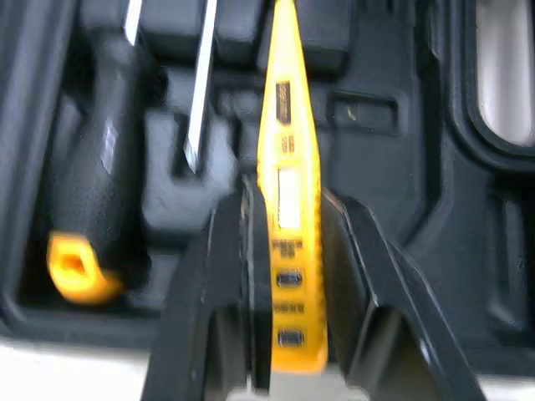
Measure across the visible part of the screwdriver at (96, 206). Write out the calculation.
Real size: about 8.2 cm
Endpoints: (84, 303), (119, 32)
Apparent size = sqrt((119 - 84)^2 + (303 - 32)^2) = 273 px
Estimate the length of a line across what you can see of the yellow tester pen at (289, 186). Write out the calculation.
Real size: about 1.6 cm
Endpoints: (260, 187), (320, 185)
Apparent size = sqrt((320 - 260)^2 + (187 - 185)^2) = 60 px
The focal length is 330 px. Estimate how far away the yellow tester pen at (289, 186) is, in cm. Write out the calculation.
Distance = focal length * real size / apparent size = 330 * 1.6 / 60 = 8.8 cm
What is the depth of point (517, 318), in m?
0.108
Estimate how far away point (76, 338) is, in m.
0.086
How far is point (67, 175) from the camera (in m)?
0.090
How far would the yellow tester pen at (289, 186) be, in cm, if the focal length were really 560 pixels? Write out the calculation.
Distance = focal length * real size / apparent size = 560 * 1.6 / 60 = 14.9 cm
